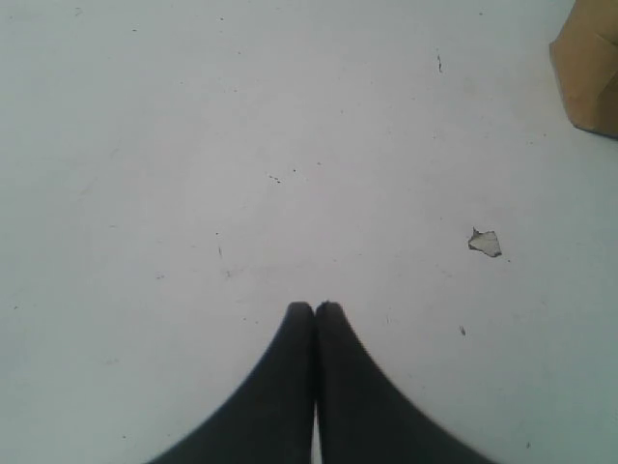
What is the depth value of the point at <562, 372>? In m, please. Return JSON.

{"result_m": 0.243}

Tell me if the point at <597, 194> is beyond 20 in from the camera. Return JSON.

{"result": false}

